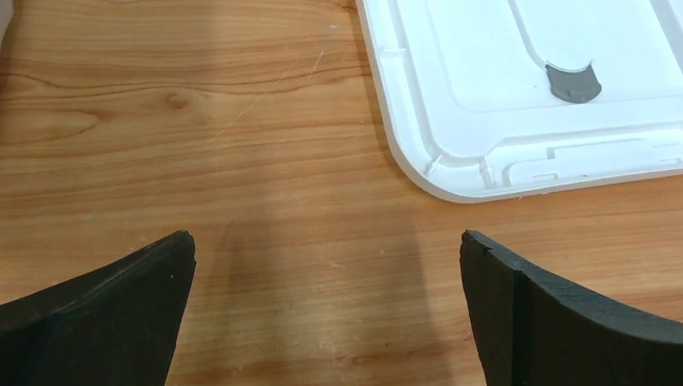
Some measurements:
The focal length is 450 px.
How far from the camera would you say the white lid located at (554, 51) is (centimetres)? -> 23.5 cm
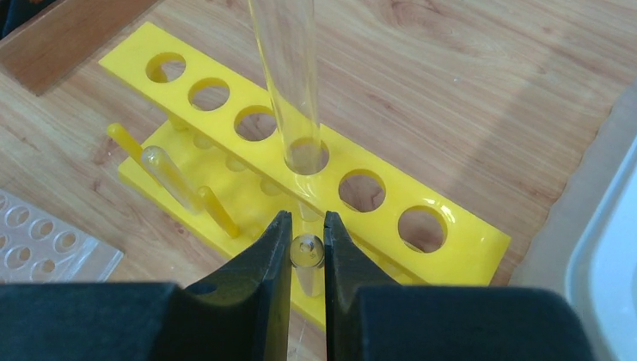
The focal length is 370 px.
How far from the camera would you say pixel (15, 17) is (centimetres)? -> 26.5 cm
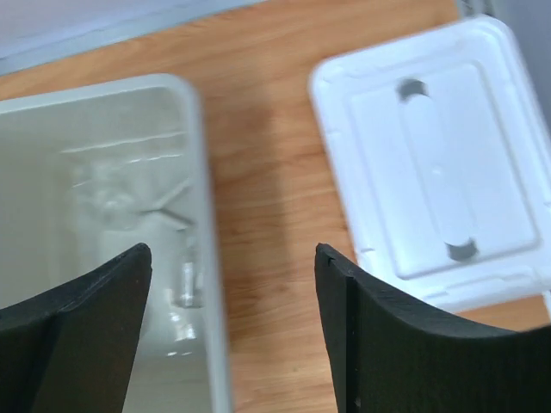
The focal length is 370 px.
How far from the camera would you say pixel (83, 229) is (centimetres)? -> 41.3 cm
